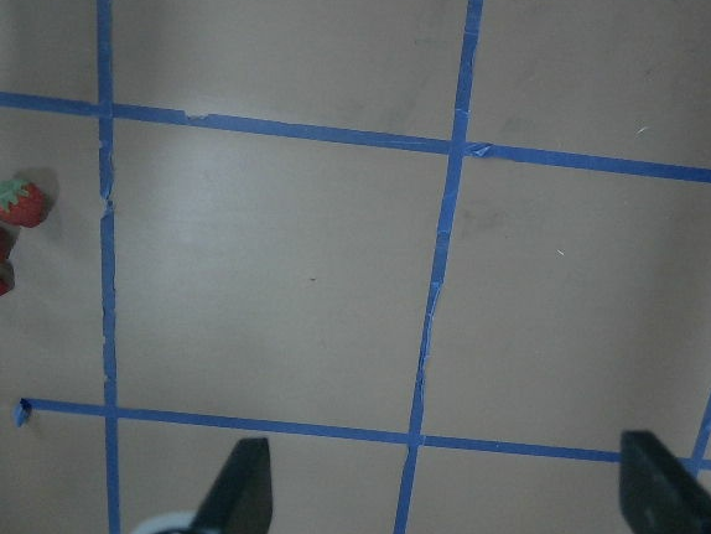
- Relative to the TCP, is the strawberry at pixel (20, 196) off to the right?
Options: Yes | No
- No
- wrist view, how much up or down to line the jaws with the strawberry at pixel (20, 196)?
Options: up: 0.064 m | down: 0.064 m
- up: 0.064 m
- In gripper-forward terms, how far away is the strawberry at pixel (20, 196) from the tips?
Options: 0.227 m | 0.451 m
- 0.227 m
